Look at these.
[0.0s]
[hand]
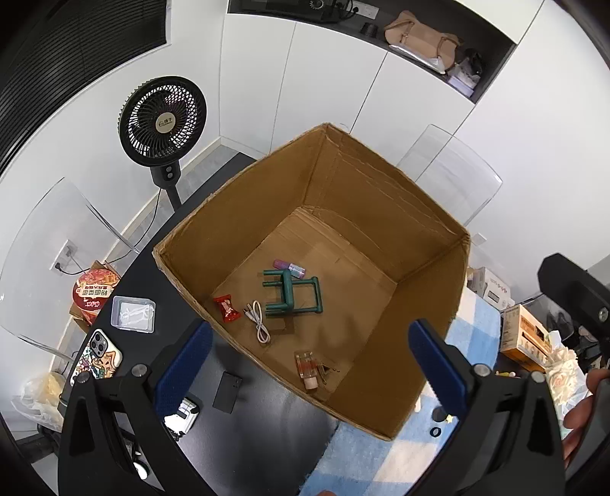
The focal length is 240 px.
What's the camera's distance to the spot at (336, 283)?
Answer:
About 42.7 cm
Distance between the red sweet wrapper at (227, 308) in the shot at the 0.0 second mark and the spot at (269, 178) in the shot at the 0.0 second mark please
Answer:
About 20.9 cm
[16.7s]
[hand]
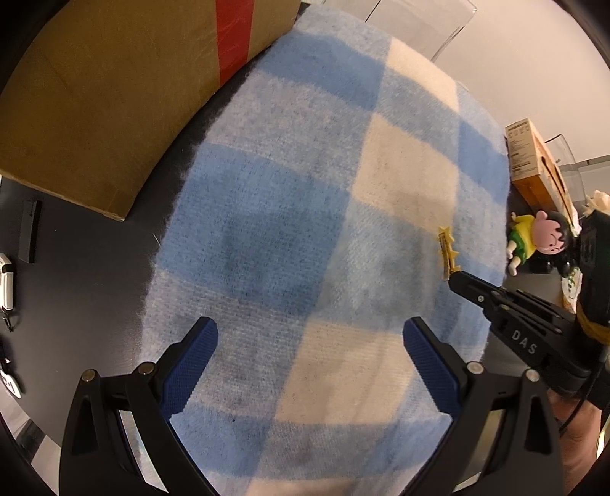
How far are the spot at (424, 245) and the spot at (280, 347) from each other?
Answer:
About 16.4 cm
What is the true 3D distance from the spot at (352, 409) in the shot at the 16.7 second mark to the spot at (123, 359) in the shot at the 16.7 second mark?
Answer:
About 21.6 cm
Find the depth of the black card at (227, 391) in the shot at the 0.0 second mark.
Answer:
About 30.8 cm
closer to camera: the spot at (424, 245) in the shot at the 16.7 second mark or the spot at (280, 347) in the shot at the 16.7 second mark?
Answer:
The spot at (280, 347) in the shot at the 16.7 second mark
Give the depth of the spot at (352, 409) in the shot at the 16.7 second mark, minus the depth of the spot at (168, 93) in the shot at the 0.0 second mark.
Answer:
-17.8 cm
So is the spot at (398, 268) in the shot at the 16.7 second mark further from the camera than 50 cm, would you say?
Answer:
No
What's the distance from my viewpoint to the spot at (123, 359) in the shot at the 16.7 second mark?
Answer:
About 13.8 cm
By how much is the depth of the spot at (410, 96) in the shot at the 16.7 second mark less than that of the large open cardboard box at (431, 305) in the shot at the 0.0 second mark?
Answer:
5.1 cm
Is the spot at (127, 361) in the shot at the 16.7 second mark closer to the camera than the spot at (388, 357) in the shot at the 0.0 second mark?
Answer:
Yes
